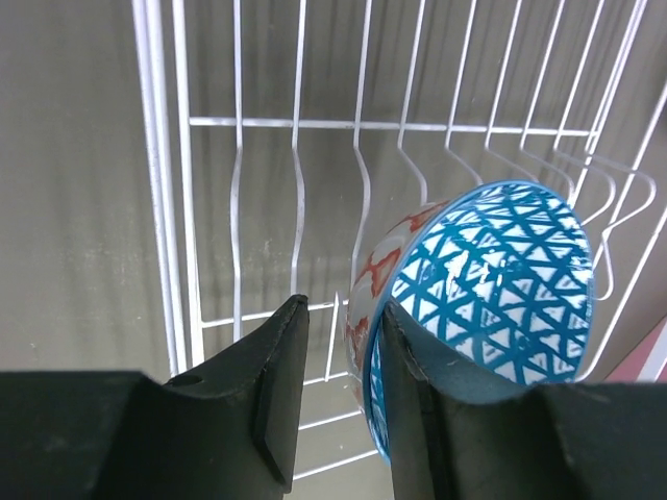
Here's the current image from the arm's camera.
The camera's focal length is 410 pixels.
Q1. How far is the blue bowl at [500, 281] to the rack at [297, 124]? In cm, please.
A1. 13.0

Q2. Give an estimate of the distance between the spot at pixel [550, 169] and the spot at pixel [472, 233]. In cm, please.
A2. 15.0

Q3. Is it the case that the spot at pixel [89, 91] is closer to the camera than the rack at [297, 124]? Answer yes or no.
A3. yes

Q4. How much distance lies between the spot at pixel [89, 91] and the spot at pixel [373, 457], point to point? In cm, please.
A4. 36.9

Q5. Depth ordering question: the spot at pixel [562, 223] in front of the blue bowl at [500, 281] relative to the camera? Answer yes or no.
A5. yes

Q6. how far the spot at pixel [617, 144] from the spot at pixel [562, 223]
In cm, please.
A6. 21.1

